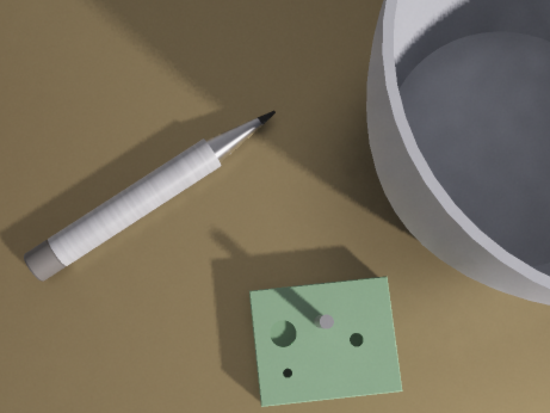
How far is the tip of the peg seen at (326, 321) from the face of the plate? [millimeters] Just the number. 27
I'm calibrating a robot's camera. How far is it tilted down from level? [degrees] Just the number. 80
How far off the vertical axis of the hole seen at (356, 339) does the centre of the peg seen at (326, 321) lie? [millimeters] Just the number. 19
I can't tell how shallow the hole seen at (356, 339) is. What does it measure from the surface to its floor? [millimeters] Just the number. 6
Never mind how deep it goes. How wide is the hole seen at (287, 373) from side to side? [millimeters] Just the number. 5
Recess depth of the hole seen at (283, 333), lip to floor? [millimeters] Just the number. 5
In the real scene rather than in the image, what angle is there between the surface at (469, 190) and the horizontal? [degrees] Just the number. 0
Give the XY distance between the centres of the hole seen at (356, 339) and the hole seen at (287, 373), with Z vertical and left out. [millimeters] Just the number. 36
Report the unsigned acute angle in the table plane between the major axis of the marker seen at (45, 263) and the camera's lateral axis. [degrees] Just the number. 34
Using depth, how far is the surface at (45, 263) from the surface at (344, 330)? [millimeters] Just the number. 148
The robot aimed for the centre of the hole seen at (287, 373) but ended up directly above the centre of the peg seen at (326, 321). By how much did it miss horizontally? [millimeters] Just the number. 29
